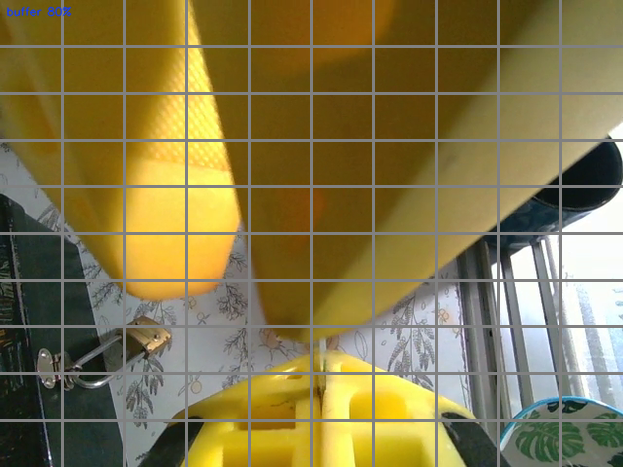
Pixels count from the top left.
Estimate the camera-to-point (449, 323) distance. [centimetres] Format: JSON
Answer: {"result_cm": 30}
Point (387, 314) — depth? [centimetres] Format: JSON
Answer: {"result_cm": 30}
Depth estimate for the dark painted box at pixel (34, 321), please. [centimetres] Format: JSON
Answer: {"result_cm": 22}
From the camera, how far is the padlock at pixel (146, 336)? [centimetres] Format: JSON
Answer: {"result_cm": 27}
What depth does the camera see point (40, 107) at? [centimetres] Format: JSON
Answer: {"result_cm": 5}
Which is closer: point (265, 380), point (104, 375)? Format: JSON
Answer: {"result": "point (265, 380)"}
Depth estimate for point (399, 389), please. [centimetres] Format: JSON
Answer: {"result_cm": 7}
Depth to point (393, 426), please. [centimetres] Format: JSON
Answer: {"result_cm": 6}
